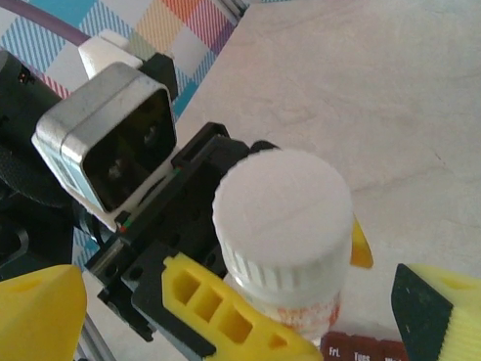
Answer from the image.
Question: How close are the fingertips to the ribbed cap at pixel <283, 214>, distance-wise? Tell me briefly.
Answer: Straight-line range from the fingertips to the ribbed cap at pixel <283, 214>: 24 millimeters.

